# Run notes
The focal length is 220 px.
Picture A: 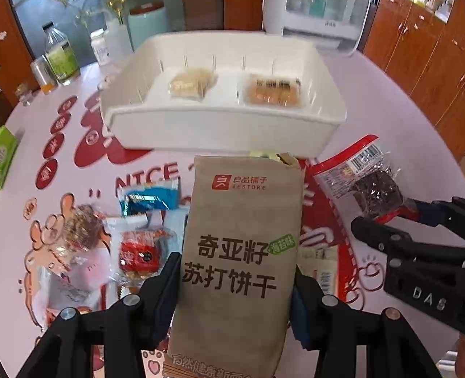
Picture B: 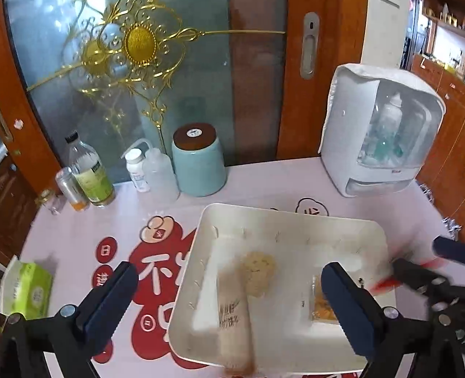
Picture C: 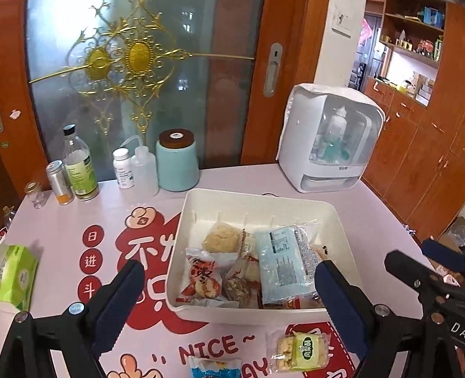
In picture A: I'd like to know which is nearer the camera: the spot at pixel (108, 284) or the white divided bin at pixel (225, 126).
It looks like the spot at pixel (108, 284) is nearer.

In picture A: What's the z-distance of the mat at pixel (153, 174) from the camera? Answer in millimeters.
285 millimeters from the camera.

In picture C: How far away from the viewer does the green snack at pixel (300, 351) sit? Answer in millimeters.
About 252 millimeters.

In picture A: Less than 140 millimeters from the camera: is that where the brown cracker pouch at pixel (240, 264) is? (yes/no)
yes

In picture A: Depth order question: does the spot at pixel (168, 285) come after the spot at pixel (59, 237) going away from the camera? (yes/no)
no

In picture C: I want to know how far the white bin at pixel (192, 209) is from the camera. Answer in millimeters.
463 millimeters from the camera.

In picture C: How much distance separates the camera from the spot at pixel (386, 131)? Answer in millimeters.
It's roughly 1652 millimeters from the lens.

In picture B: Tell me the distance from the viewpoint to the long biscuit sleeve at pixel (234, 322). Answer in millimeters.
260 millimeters, roughly.

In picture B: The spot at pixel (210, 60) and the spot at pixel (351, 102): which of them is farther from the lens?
The spot at pixel (210, 60) is farther.

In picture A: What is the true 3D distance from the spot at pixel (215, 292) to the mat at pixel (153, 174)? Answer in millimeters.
Roughly 222 millimeters in a straight line.

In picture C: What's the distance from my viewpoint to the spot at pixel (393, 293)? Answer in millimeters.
It's roughly 378 millimeters from the lens.

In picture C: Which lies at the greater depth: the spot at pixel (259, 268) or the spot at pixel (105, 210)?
The spot at pixel (105, 210), I'd say.

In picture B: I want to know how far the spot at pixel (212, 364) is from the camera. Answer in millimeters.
199 millimeters or so.

